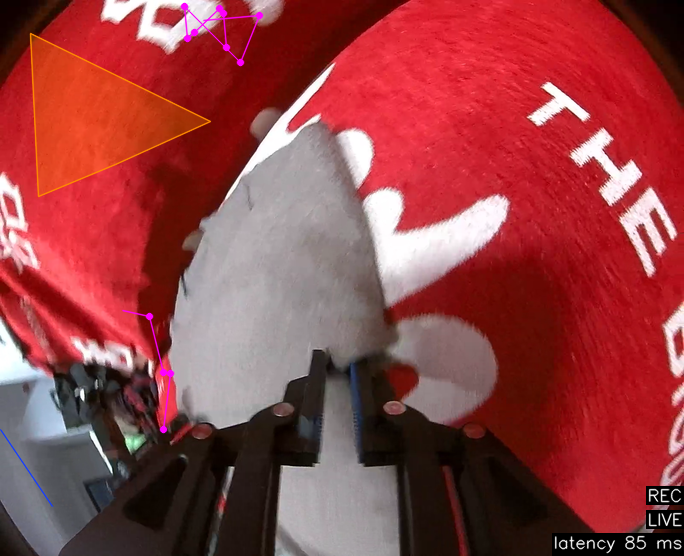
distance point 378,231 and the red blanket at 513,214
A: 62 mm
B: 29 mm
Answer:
A: 62 mm
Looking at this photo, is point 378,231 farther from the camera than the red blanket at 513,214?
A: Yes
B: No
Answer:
A: Yes
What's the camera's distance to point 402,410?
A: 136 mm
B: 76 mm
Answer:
B: 76 mm
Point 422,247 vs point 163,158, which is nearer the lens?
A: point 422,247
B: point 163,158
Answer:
A: point 422,247
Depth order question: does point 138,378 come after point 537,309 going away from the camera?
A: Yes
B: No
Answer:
A: Yes
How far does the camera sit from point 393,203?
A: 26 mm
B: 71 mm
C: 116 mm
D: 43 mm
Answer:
C: 116 mm
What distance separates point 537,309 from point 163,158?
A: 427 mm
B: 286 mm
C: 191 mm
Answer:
B: 286 mm
